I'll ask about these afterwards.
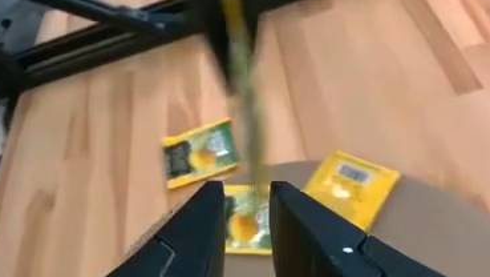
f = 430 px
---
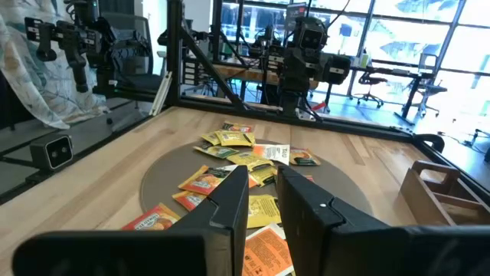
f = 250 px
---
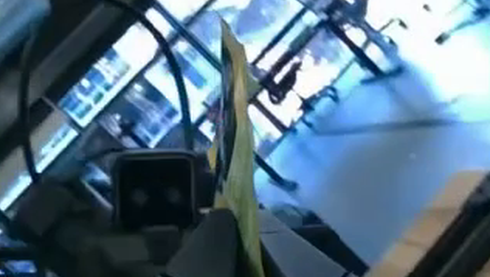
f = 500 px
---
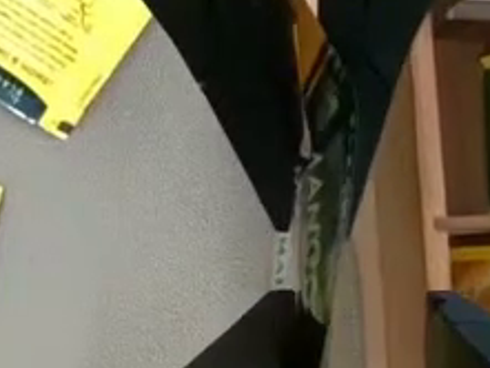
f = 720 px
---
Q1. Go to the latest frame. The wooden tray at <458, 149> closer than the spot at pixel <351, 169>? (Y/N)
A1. N

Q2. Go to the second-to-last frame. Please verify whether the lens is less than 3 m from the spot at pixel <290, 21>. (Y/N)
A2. N

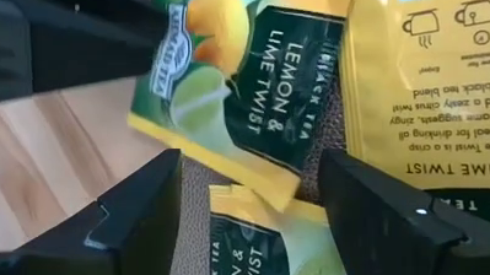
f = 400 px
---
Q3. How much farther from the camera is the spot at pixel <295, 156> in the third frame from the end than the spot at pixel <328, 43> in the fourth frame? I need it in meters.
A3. 4.739 m

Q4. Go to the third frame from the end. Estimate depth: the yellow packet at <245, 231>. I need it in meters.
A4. About 0.090 m

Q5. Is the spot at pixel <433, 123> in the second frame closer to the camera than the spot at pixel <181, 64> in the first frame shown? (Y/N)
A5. N

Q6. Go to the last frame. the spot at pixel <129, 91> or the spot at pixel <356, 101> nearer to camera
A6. The spot at pixel <356, 101>

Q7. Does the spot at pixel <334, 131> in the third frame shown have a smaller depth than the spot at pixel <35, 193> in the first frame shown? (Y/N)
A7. N

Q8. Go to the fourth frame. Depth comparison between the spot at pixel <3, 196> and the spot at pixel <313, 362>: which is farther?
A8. The spot at pixel <3, 196>

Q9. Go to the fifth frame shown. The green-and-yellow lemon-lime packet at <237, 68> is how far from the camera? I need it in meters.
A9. About 0.124 m

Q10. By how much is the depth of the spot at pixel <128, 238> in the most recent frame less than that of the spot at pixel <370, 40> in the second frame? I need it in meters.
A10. 4.079 m

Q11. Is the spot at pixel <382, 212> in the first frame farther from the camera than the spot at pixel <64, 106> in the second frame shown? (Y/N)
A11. N

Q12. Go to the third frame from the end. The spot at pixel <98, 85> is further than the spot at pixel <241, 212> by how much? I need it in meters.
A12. About 4.391 m

